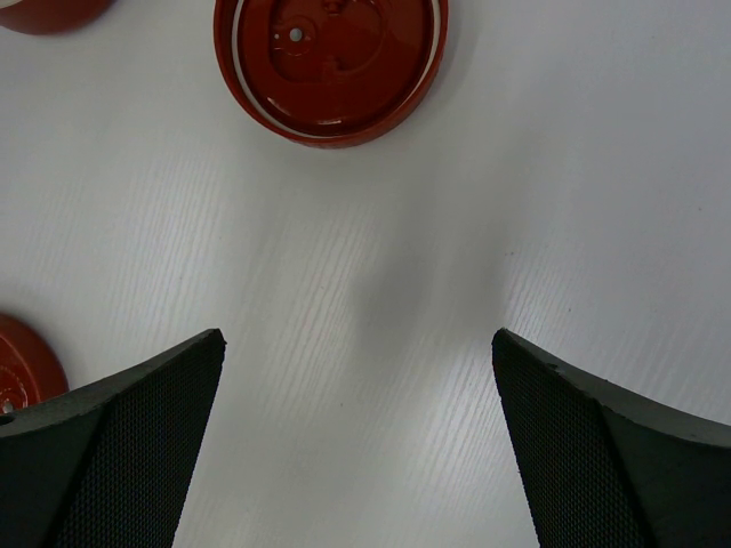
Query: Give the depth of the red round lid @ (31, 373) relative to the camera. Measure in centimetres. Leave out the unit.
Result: 26.0
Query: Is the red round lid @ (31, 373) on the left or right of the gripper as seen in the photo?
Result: left
